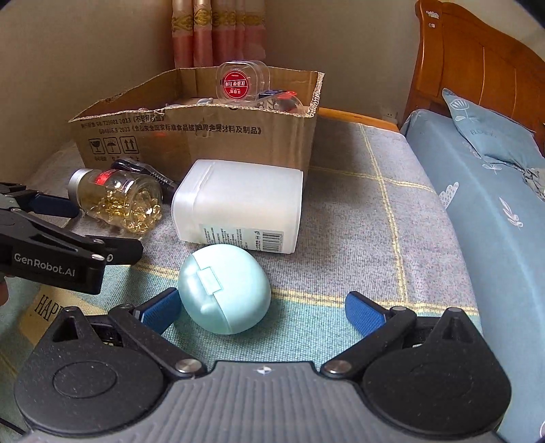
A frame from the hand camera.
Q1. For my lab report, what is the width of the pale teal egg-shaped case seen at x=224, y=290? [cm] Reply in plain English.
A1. The pale teal egg-shaped case seen at x=224, y=290 is approximately 4.5 centimeters in width.

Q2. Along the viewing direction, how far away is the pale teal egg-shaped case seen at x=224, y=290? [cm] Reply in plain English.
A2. The depth of the pale teal egg-shaped case seen at x=224, y=290 is 12.0 centimeters.

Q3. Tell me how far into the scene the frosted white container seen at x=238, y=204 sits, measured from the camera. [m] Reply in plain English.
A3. The frosted white container seen at x=238, y=204 lies at roughly 0.158 meters from the camera.

